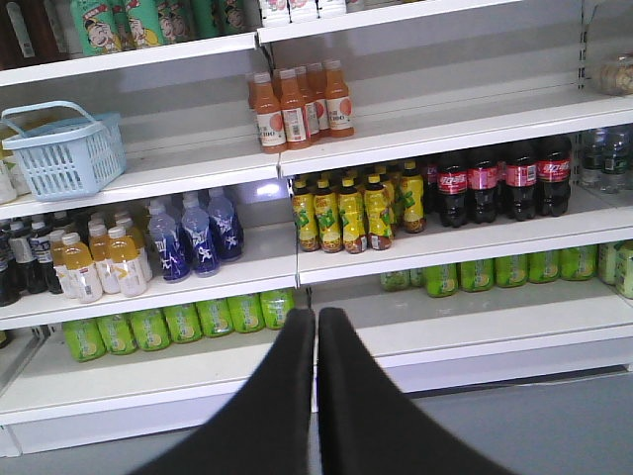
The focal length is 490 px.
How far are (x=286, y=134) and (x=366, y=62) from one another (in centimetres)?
36.2

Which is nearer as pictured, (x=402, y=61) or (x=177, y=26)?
(x=177, y=26)

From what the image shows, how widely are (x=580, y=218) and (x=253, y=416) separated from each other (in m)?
1.262

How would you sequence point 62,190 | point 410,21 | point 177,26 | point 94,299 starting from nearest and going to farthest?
point 62,190 → point 177,26 → point 94,299 → point 410,21

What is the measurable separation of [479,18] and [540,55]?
213 mm

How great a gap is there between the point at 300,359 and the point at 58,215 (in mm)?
1466

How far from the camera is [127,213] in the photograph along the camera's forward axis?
137.6 centimetres

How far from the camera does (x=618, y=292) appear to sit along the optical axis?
1.408m

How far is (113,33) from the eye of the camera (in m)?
1.068

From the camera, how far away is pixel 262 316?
1.500 meters

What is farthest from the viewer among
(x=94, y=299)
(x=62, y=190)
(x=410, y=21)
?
(x=410, y=21)

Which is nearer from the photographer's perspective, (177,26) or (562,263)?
(177,26)

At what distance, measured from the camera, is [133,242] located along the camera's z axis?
1264 mm

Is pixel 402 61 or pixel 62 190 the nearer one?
pixel 62 190

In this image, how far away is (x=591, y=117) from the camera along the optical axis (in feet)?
3.287

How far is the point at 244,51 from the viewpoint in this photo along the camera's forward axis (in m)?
1.392

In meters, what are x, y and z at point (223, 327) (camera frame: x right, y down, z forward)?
(-0.282, 0.319, 1.500)

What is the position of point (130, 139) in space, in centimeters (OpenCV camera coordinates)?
(-55.6, -25.2, 147.8)

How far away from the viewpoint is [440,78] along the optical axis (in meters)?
1.436

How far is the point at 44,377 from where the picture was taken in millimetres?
1443

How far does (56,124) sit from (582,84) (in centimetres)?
147.4

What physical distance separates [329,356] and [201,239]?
1243mm

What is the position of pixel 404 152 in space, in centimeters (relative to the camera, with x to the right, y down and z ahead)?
(20.8, -16.4, 114.9)
